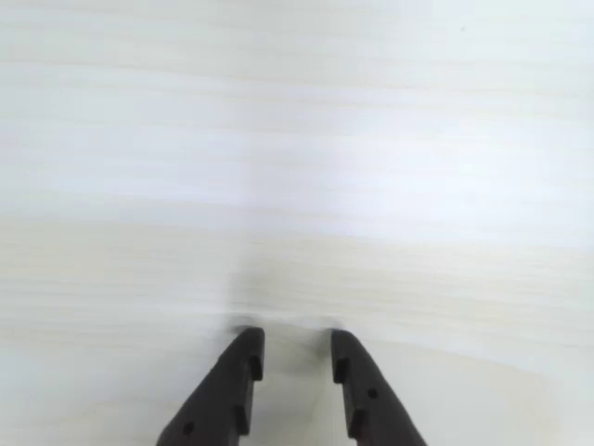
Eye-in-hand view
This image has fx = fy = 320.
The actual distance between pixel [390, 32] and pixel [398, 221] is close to 0.07 m.
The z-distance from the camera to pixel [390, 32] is 0.12 m.
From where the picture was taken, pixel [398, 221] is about 0.13 m away.
